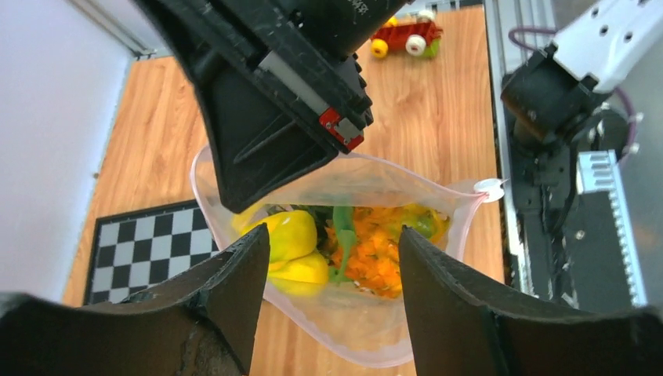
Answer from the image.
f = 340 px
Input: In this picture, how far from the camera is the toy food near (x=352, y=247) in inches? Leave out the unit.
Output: 10.7
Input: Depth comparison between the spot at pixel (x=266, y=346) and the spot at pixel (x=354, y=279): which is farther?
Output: spot at pixel (x=266, y=346)
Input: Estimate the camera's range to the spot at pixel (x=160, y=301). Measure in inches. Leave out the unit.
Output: 2.7
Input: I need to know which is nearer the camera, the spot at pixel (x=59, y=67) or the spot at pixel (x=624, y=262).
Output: spot at pixel (x=624, y=262)
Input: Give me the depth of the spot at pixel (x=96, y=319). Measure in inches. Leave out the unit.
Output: 1.7
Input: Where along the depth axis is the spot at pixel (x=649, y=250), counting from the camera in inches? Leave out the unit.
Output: 14.4
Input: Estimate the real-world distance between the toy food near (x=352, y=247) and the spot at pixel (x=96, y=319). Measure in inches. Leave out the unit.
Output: 9.3
